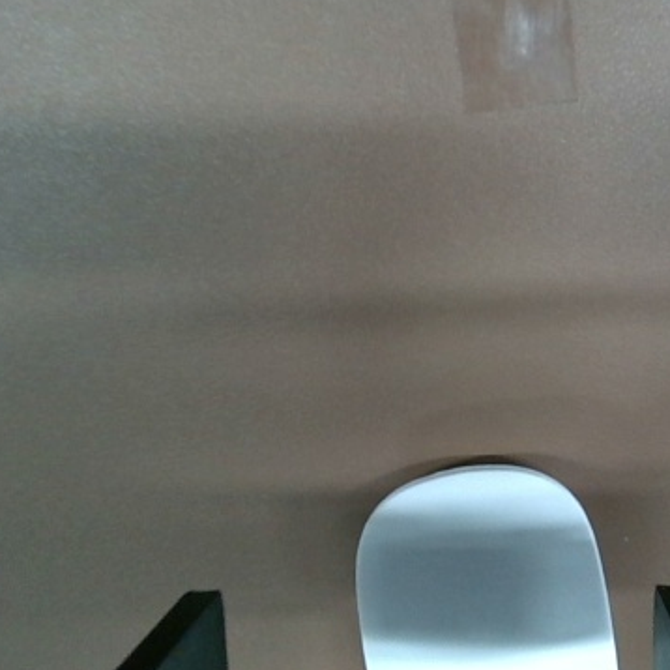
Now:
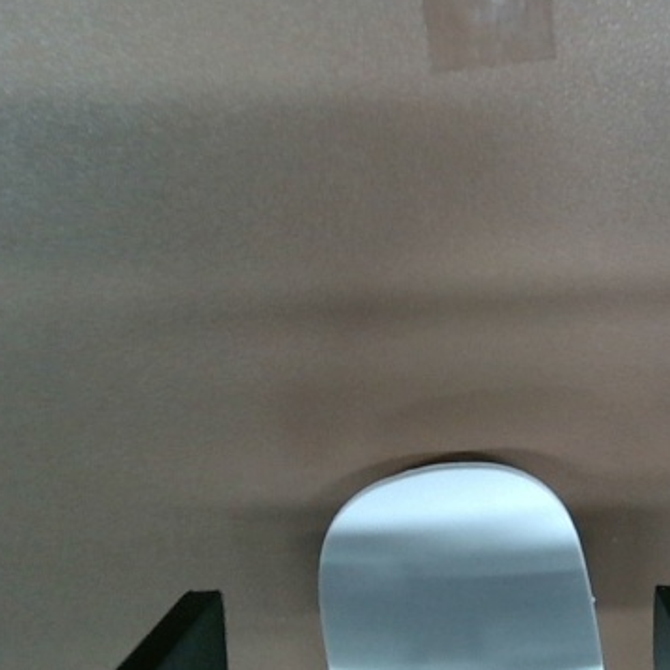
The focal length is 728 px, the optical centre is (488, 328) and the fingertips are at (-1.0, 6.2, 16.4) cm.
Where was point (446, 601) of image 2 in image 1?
[471, 592]
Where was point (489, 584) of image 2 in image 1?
[511, 577]
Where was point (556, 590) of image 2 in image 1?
[573, 584]
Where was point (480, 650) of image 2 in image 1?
[502, 636]
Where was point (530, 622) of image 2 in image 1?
[548, 611]
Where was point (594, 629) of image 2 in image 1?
[607, 618]
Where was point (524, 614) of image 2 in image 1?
[543, 604]
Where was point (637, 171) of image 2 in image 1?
[649, 201]
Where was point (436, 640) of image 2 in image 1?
[463, 627]
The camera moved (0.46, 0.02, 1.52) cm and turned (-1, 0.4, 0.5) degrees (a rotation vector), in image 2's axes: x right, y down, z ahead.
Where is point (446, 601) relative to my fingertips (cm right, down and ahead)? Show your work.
Same point in image 1: (471, 592)
Lens distortion: small
Corrected for the turn = (471, 592) rotated by (1, -0.4, -0.5) degrees = (468, 578)
Parallax in y = 578 − 601 = -23 px
Pixels from centre = 578 − 328 = 250 px
Depth = (focal length × move down − pixels from centre × move ahead) ÷ parallax = (728 × 0.02 − 250 × 1.52) ÷ (-23) = (14.56 − 380) ÷ (-23) = -365.44 ÷ (-23) = 15.9 cm
Right of the camera = (x − centre x) × depth ÷ focal length = (446 − 488) × 15.9 ÷ 728 = -0.9 cm
Down from the camera = (y − centre y) × depth ÷ focal length = (601 − 328) × 15.9 ÷ 728 = 6.0 cm
Offset = (right, down, depth) − fingertips = (-0.9, 6.0, 15.9) − (-1.0, 6.2, 16.4) = (0.1, -0.2, -0.5) cm
Between the fingers? yes
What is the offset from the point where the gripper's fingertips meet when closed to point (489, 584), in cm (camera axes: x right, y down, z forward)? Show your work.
Same point in image 1: (511, 577)
Lens distortion: small
Corrected for the turn = (511, 577) rotated by (1, -0.4, -0.5) degrees = (508, 563)
Parallax in y = 563 − 584 = -21 px
Pixels from centre = 563 − 328 = 235 px
Depth = (focal length × move down − pixels from centre × move ahead) ÷ parallax = (728 × 0.02 − 235 × 1.52) ÷ (-21) = (14.56 − 357.2) ÷ (-21) = -342.64 ÷ (-21) = 16.3 cm
Right of the camera = (x − centre x) × depth ÷ focal length = (489 − 488) × 16.3 ÷ 728 = 0.0 cm
Down from the camera = (y − centre y) × depth ÷ focal length = (584 − 328) × 16.3 ÷ 728 = 5.7 cm
Offset = (right, down, depth) − fingertips = (0.0, 5.7, 16.3) − (-1.0, 6.2, 16.4) = (1.0, -0.5, -0.1) cm
Between the fingers? yes
